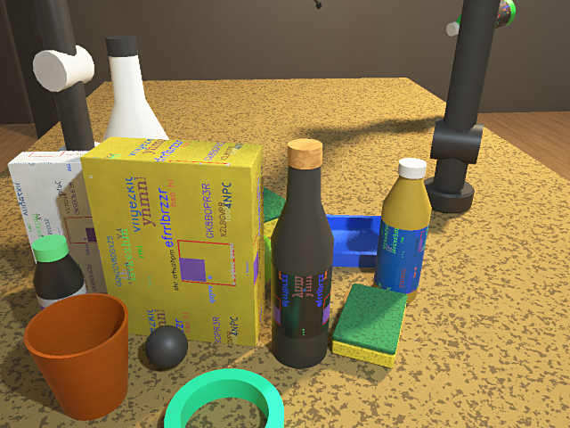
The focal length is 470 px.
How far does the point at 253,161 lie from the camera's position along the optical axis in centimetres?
42.5

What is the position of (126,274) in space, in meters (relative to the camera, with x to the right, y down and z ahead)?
(-0.164, 0.062, 0.487)

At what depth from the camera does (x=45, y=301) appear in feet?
1.509

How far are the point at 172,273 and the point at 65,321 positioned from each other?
0.107m

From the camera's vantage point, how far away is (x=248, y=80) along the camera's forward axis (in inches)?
67.60

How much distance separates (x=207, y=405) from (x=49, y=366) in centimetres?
14.4

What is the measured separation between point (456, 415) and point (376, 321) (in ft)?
0.391

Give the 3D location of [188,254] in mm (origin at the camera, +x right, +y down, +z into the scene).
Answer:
(-96, 40, 465)

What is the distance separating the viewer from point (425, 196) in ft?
1.726

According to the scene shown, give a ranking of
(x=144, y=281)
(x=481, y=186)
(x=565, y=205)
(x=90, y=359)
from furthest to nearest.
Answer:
(x=481, y=186) > (x=565, y=205) > (x=144, y=281) > (x=90, y=359)

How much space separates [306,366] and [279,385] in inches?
1.42

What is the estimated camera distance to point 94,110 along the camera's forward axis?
1.349 metres

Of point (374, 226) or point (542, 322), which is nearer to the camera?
point (542, 322)

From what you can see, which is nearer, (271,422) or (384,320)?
(271,422)

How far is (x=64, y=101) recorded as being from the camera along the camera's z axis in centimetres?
88.9

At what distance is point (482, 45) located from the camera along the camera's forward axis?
692mm

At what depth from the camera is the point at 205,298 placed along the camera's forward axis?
0.488 metres

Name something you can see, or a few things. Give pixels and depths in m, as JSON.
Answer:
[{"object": "cup", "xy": [90, 371], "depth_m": 0.392}, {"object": "sponge", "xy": [370, 325], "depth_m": 0.507}, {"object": "bottle", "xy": [403, 231], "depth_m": 0.531}]
